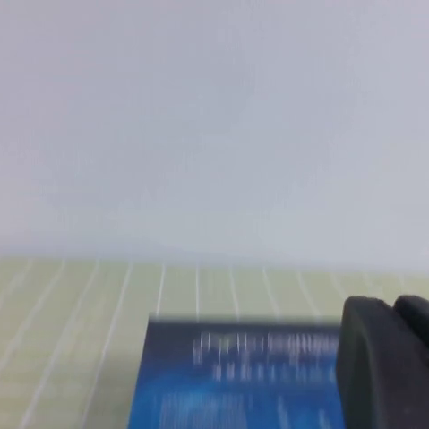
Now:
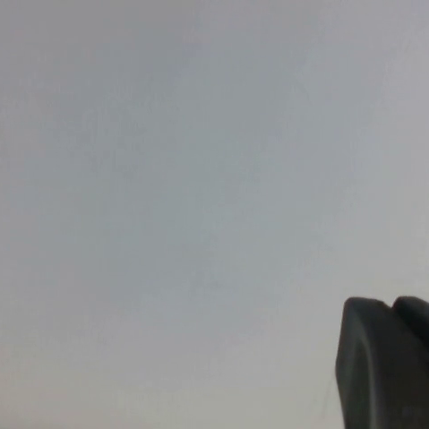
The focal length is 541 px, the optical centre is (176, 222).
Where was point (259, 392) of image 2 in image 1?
[385, 206]
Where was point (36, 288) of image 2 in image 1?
[159, 126]
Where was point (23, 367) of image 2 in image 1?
[158, 200]
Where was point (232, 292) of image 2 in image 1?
[351, 107]
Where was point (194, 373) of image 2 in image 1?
[317, 193]
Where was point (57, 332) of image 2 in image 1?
[184, 166]
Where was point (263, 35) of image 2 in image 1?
out of view
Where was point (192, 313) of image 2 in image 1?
[310, 134]
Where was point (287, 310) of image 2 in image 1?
[411, 119]
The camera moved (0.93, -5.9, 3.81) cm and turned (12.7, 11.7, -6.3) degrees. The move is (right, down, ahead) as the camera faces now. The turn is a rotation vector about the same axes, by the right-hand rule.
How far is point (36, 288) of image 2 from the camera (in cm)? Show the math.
Match in image 1: (159, 126)
Lens distortion: small
Corrected for the turn = (159, 126) rotated by (-12.7, -11.7, 6.3) degrees = (51, 239)
Disparity in y = 239 - 288 = -49 px
Pixels from centre = 239 - 222 = 17 px
Depth = (focal length · move down - pixels from centre · move ahead) / disparity = (541 · (-5.9) - 17 · 3.81) / (-49) = (-3191.9 - 64.77) / (-49) = -3256.67 / (-49) = 66.5 cm
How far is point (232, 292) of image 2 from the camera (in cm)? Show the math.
Match in image 1: (351, 107)
Lens distortion: small
Corrected for the turn = (351, 107) rotated by (-12.7, -11.7, 6.3) degrees = (237, 244)
Disparity in y = 244 - 292 = -48 px
Pixels from centre = 244 - 222 = 22 px
Depth = (focal length · move down - pixels from centre · move ahead) / disparity = (541 · (-5.9) - 22 · 3.81) / (-48) = (-3191.9 - 83.82) / (-48) = -3275.72 / (-48) = 68.2 cm
